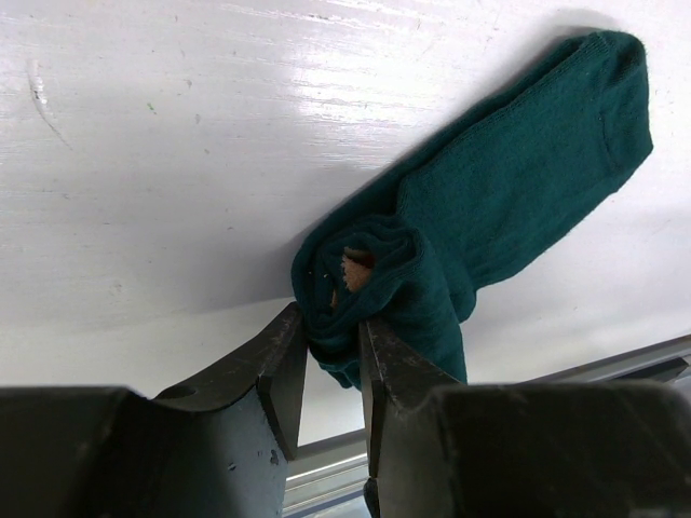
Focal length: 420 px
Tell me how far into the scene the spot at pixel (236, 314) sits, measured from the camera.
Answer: The distance between the lens and the spot at pixel (236, 314) is 0.152 metres.
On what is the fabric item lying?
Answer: On a white surface
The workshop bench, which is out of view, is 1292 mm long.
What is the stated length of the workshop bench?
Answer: 1292 mm
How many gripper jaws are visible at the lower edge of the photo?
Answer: Two jaws
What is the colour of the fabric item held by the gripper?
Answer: The fabric item is dark teal green.
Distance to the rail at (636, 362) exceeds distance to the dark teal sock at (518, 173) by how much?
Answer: The camera's distance to the rail at (636, 362) is greater than its distance to the dark teal sock at (518, 173) by 0.222 metres.
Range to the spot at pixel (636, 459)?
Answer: The distance between the lens and the spot at pixel (636, 459) is 0.031 metres.
